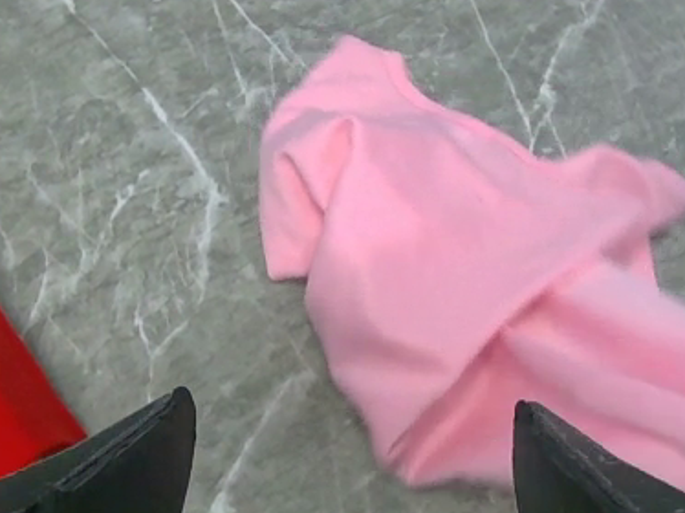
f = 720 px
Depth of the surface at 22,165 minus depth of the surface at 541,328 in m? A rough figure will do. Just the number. 0.07
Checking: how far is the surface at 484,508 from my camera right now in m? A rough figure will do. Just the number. 0.38
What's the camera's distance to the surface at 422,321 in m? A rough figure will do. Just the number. 0.37
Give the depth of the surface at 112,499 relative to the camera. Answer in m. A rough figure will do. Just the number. 0.10
